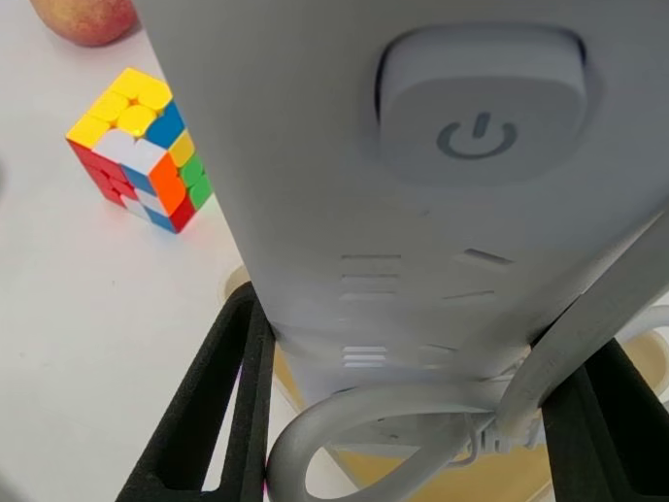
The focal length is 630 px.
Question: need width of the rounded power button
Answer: 19 mm

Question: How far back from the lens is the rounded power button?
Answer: 56 mm

